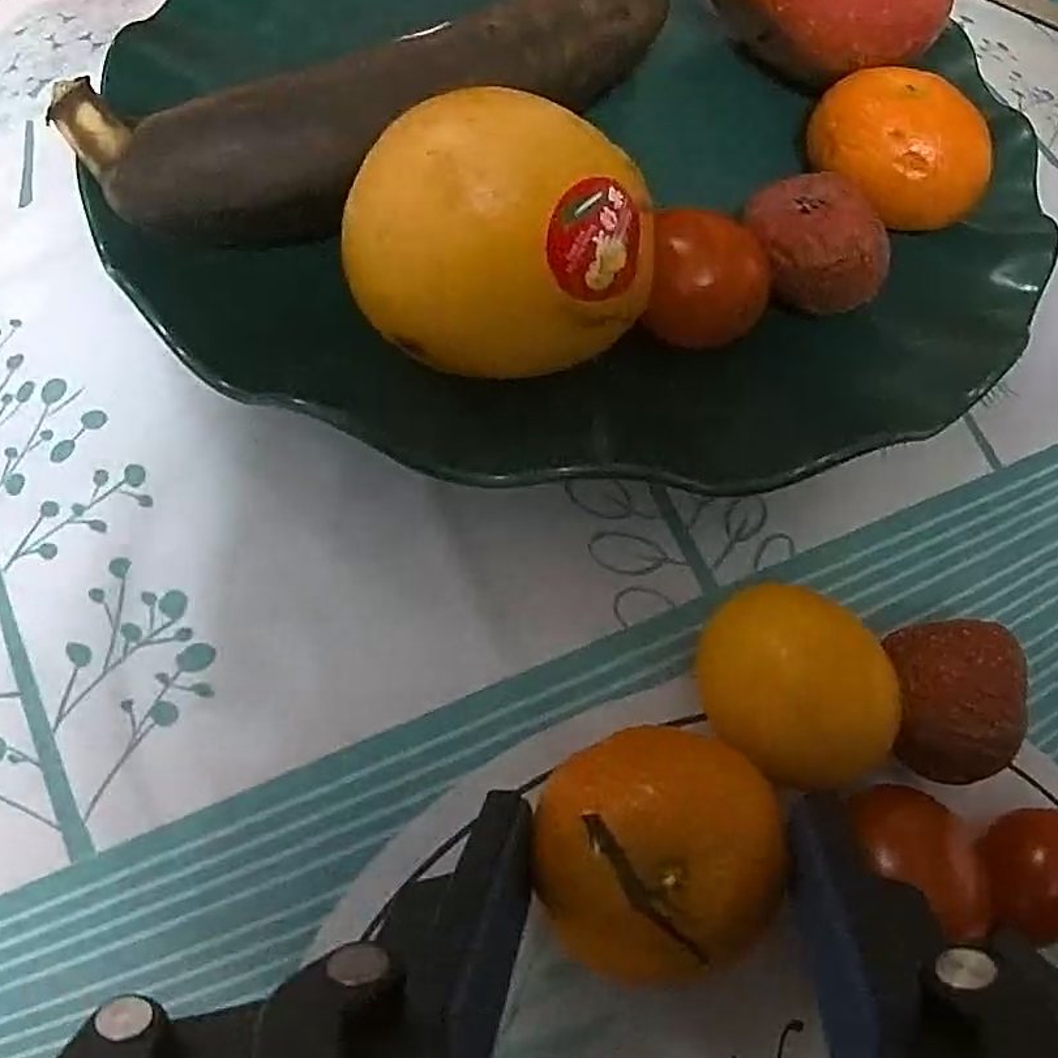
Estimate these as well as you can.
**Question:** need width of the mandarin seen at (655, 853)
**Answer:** 1.4 inches

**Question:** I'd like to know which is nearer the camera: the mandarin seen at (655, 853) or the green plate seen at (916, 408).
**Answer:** the mandarin

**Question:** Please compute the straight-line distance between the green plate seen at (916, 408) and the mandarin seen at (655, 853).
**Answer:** 3.9 inches

